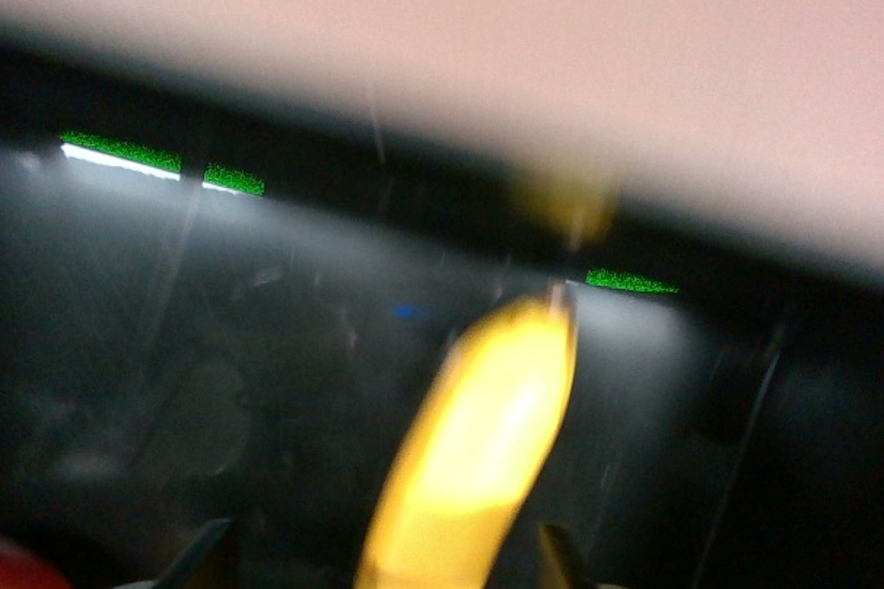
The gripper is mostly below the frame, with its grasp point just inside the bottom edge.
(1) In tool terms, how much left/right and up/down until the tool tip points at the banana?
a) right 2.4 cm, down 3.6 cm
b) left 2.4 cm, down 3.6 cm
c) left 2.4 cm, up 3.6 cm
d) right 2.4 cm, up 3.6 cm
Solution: d
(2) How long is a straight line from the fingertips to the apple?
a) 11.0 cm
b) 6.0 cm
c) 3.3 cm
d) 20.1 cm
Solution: a
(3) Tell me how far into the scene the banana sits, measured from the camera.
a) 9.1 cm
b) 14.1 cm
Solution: b
